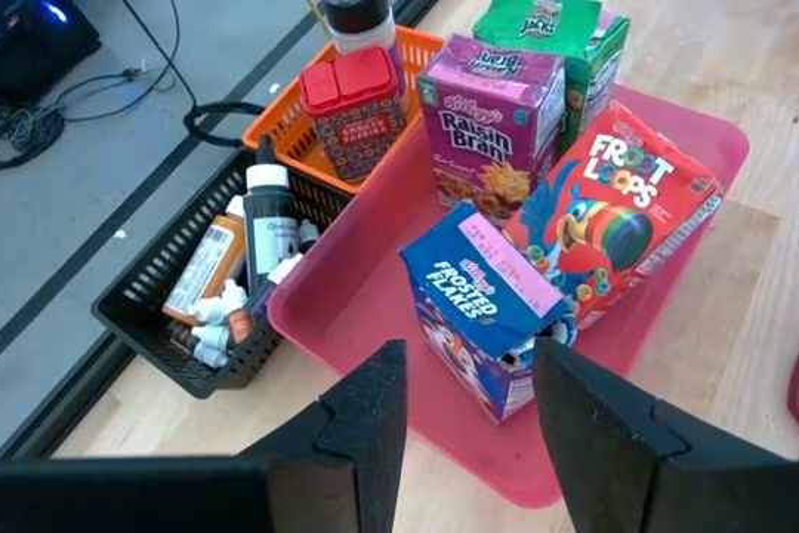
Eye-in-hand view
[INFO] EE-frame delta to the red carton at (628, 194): 0.098 m right, then 0.007 m up, then 0.155 m forward
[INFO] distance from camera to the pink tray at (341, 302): 0.329 m
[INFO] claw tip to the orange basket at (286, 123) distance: 0.317 m
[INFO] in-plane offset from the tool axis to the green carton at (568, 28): 0.069 m right, then 0.091 m up
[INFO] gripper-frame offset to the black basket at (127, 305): 0.208 m left, then 0.075 m down, then 0.193 m forward
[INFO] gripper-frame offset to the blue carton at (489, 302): 0.017 m right, then 0.025 m down, then 0.086 m forward
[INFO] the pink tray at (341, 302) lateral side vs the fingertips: Left
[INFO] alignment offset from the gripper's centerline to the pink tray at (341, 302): 0.067 m left, then 0.077 m down
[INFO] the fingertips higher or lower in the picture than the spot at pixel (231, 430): Higher
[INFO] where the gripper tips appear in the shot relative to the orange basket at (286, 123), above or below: Below
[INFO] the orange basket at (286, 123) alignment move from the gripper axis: 0.117 m left, then 0.036 m up
